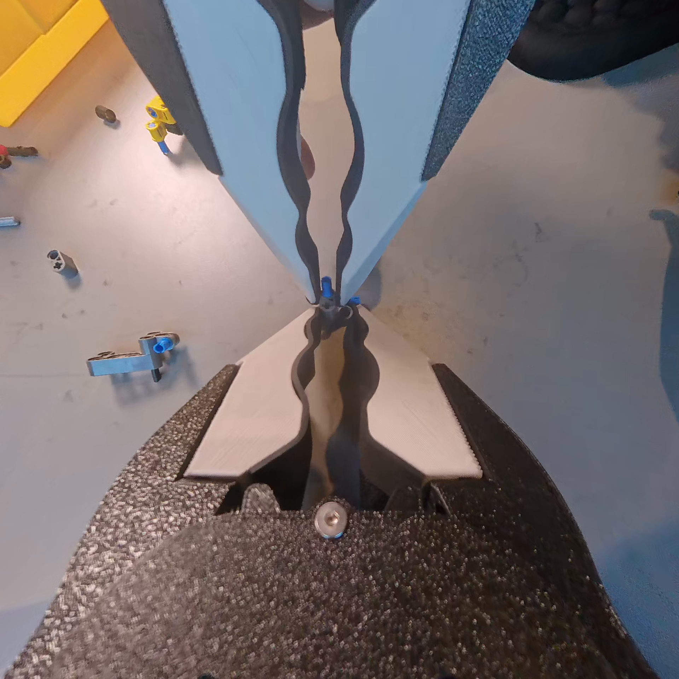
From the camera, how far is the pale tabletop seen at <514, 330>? around 15.0cm
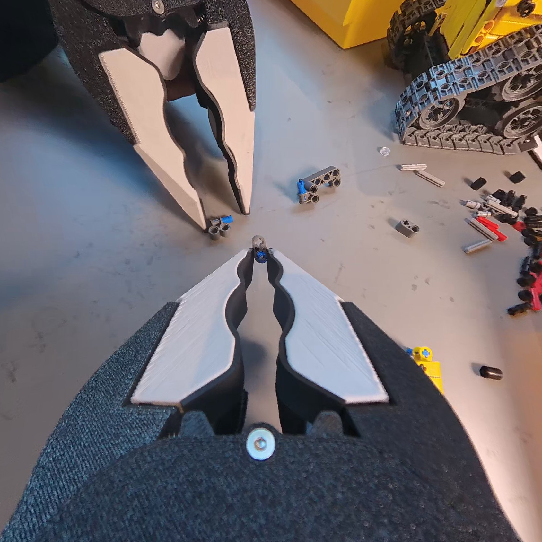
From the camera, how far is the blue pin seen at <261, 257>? around 14.4cm
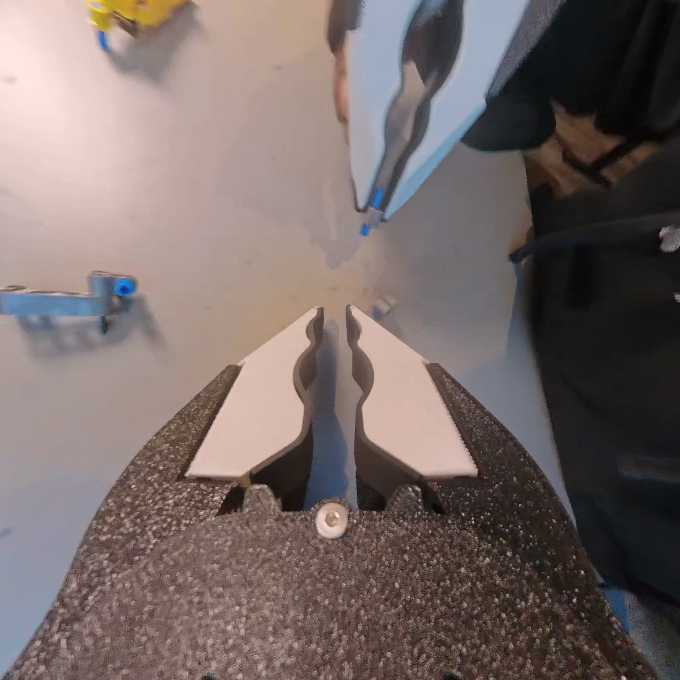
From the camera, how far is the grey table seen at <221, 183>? around 15.4cm
